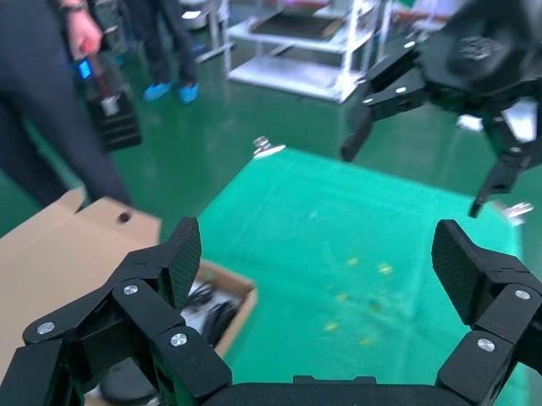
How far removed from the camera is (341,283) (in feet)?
1.960

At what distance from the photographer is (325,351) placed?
1.699ft

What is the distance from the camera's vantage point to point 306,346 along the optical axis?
20.70 inches

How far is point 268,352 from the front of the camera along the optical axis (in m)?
0.523

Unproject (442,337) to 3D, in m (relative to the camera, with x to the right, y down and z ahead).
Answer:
(0.252, 0.197, 0.520)

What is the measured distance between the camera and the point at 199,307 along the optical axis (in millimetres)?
553

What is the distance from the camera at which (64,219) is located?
0.634m

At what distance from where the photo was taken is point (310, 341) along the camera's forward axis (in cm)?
53.1

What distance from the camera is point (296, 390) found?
69mm

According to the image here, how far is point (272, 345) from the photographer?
52.9cm
